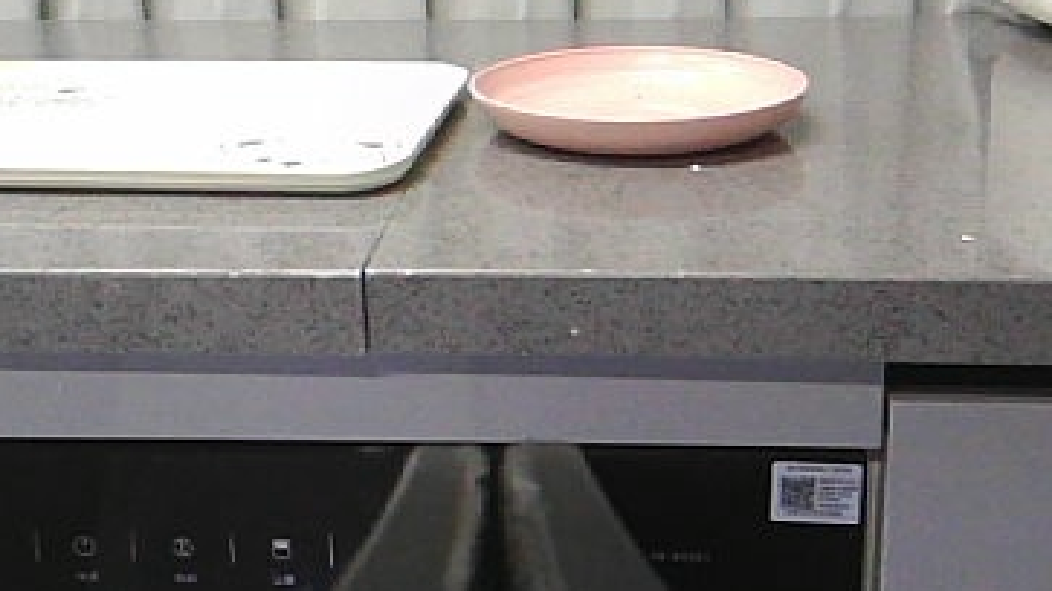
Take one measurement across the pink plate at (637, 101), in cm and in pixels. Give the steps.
Actual span ≈ 18.1 cm
Opposite edges: (476, 101), (801, 101)
Apparent span = 801 - 476 = 325 px
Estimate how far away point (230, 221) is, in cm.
69.8
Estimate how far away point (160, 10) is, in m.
1.282
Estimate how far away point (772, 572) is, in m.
0.669
